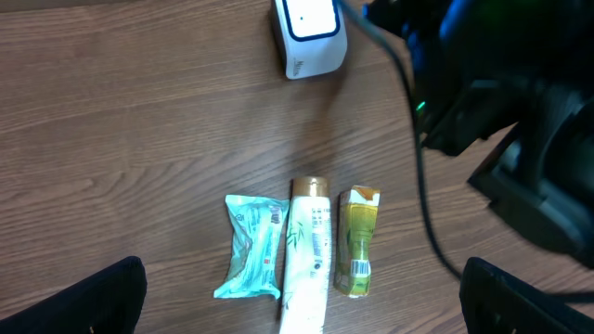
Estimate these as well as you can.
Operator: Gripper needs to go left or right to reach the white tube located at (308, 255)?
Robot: right
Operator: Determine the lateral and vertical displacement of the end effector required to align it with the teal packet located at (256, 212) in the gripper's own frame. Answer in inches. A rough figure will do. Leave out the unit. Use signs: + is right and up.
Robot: [-2, -6]
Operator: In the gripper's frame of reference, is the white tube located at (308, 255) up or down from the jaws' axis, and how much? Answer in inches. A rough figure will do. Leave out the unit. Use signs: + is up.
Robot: -7
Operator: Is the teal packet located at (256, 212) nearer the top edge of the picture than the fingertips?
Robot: yes
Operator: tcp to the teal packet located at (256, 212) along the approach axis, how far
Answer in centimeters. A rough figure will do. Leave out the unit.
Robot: 25
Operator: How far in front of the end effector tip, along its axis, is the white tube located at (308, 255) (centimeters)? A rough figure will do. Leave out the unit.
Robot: 21
